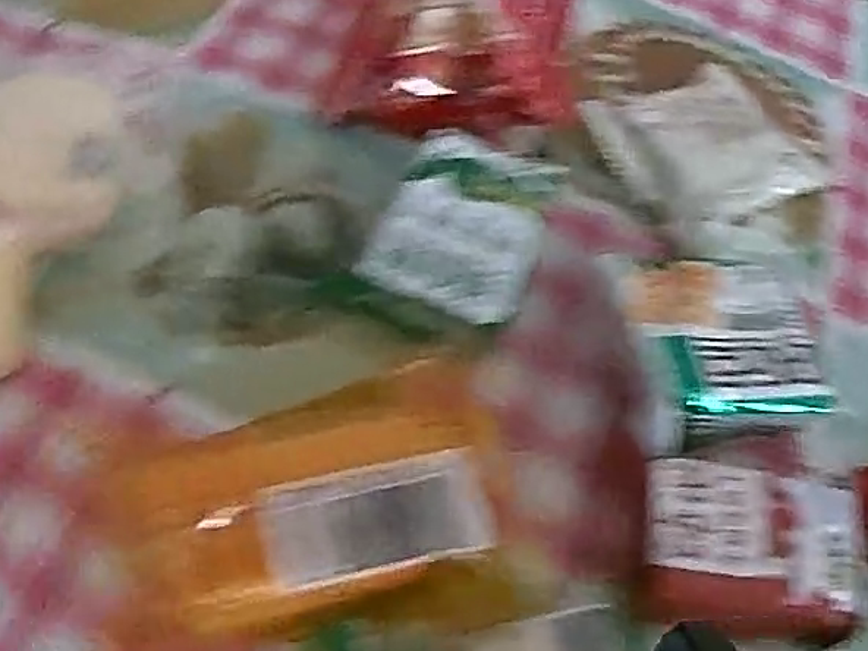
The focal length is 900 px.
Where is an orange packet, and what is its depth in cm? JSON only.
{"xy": [257, 530], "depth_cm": 19.4}
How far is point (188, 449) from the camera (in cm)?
19.9
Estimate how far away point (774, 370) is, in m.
0.228
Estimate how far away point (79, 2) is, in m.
0.337
